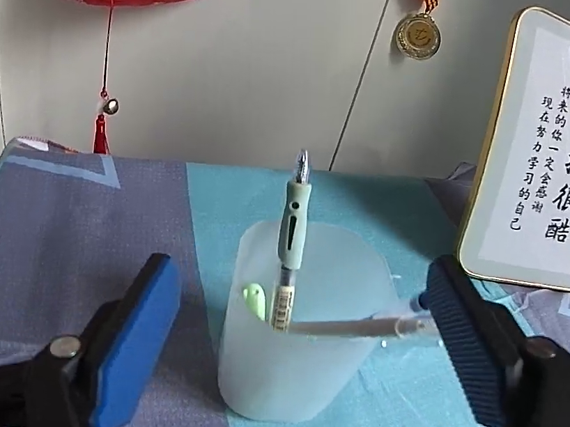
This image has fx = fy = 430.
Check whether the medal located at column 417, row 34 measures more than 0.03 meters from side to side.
Yes
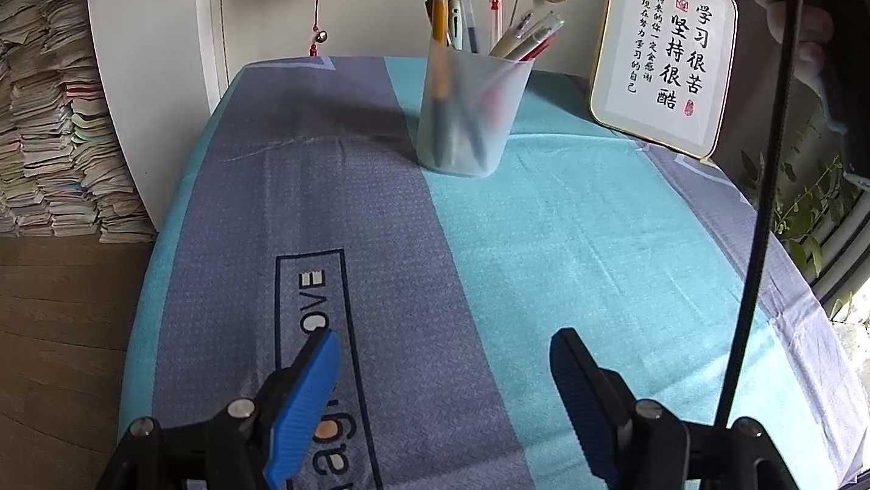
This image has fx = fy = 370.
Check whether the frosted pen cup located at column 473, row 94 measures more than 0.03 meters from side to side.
Yes
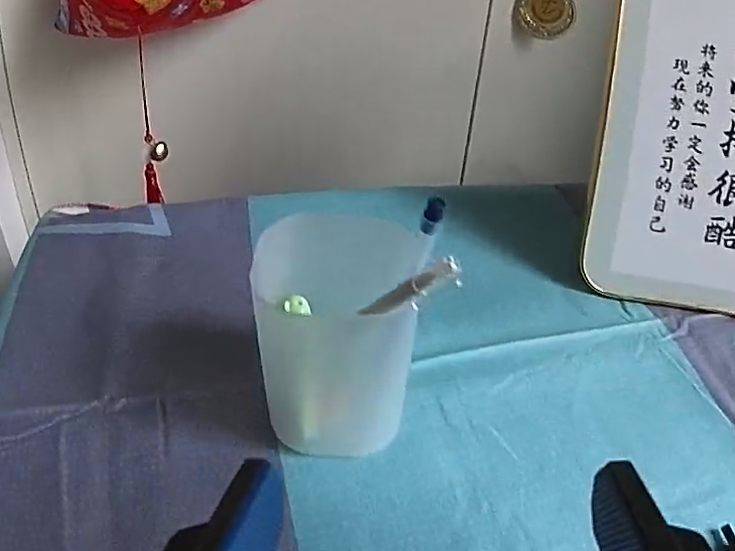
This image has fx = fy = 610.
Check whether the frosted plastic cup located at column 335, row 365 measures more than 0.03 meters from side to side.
Yes
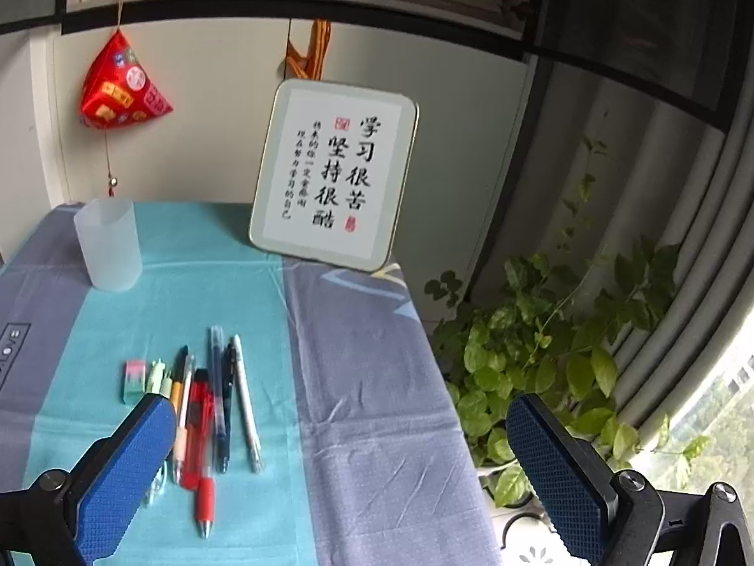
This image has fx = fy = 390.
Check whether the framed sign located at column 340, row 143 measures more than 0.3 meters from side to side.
No
